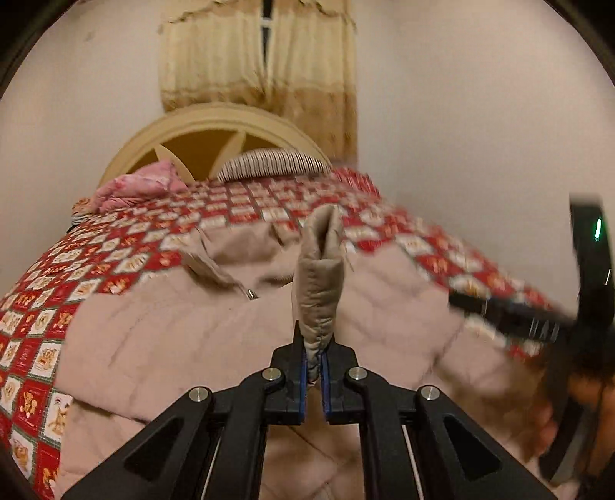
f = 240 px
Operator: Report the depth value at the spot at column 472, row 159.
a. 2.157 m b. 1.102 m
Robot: b.
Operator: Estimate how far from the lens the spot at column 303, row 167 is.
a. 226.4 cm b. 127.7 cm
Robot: b.
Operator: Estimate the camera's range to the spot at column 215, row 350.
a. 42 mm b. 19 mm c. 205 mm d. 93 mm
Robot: c.
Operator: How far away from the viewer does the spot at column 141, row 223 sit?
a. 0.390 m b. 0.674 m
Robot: b.
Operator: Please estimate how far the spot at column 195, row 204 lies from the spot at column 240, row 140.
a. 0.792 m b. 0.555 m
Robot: a.
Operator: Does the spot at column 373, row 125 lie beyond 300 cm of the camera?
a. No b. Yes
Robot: a.
